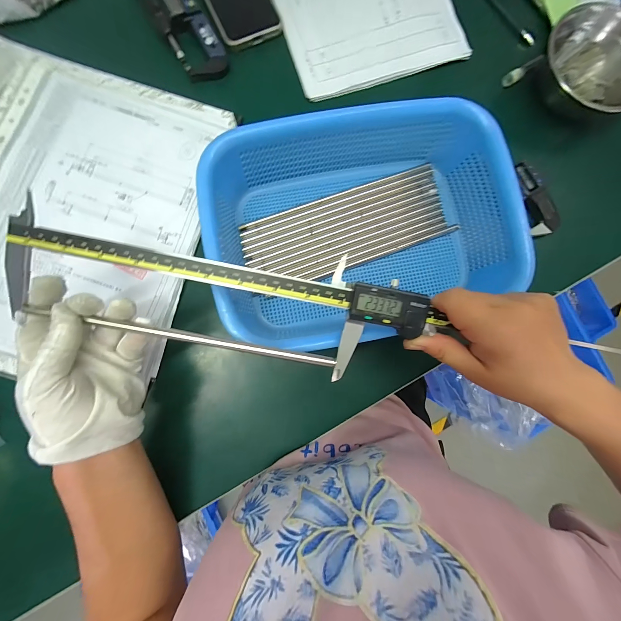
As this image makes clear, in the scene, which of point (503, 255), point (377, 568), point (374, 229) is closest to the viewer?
point (377, 568)

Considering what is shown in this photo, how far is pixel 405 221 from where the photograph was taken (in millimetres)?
316

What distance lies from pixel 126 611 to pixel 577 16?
0.707 metres

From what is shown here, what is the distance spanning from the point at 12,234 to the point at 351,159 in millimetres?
311

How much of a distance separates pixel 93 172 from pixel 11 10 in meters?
0.198

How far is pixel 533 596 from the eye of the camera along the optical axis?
137 mm

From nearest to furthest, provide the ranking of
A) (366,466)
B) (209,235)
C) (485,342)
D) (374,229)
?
1. (485,342)
2. (366,466)
3. (209,235)
4. (374,229)

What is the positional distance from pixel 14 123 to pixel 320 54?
1.141 feet

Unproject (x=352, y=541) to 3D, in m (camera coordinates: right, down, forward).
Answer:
(0.026, 0.141, 0.168)

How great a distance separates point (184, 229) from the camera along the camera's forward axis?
30.0 centimetres

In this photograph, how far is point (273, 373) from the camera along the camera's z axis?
1.090 ft

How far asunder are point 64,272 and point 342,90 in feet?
1.219

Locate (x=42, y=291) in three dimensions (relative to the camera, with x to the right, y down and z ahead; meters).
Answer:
(-0.196, -0.014, 0.201)

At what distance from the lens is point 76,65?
1.027 ft

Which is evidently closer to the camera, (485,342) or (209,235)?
(485,342)

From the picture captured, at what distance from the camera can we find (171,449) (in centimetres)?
28.8

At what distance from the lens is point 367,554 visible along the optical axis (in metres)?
0.162

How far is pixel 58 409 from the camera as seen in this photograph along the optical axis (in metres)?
0.179

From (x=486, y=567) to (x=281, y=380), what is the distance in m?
0.231

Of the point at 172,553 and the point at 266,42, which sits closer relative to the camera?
the point at 172,553

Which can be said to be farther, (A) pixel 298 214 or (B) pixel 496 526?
(A) pixel 298 214

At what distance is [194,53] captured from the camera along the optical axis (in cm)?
31.5

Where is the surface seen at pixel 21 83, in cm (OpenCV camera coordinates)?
(-31.5, -24.7, 29.9)
